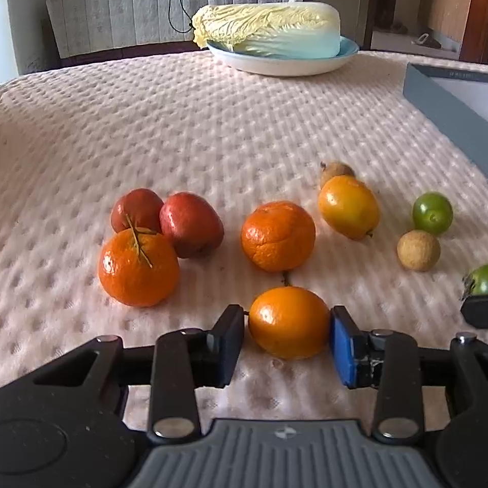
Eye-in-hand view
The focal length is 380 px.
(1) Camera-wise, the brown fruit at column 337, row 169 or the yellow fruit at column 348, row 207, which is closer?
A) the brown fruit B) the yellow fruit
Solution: B
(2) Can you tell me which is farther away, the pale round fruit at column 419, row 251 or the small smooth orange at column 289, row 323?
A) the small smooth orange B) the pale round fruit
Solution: B
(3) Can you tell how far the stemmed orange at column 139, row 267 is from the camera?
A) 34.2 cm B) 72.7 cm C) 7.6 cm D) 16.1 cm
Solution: D
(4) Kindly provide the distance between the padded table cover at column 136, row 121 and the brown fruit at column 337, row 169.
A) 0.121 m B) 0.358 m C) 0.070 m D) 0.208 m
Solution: D
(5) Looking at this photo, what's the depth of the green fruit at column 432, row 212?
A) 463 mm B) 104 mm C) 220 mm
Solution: C
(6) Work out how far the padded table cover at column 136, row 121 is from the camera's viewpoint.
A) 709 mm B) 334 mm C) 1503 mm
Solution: B
